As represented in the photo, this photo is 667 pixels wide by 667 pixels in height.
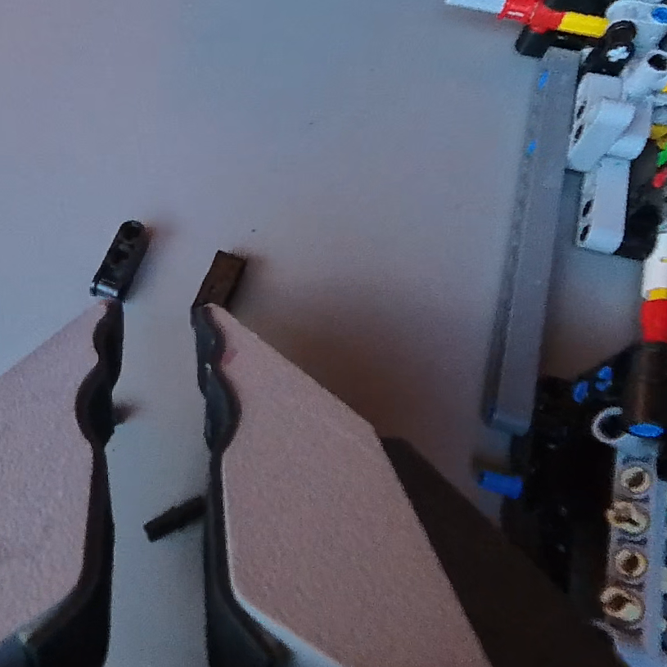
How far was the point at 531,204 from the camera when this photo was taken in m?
0.196

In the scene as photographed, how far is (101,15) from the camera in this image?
8.29 inches

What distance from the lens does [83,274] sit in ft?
0.569

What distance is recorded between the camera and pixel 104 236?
0.588 feet

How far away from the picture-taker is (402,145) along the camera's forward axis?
20.9cm

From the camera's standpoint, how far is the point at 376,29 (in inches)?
8.89

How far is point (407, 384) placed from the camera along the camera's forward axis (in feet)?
0.590

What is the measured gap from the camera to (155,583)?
14.7 centimetres

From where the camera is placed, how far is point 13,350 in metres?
0.161
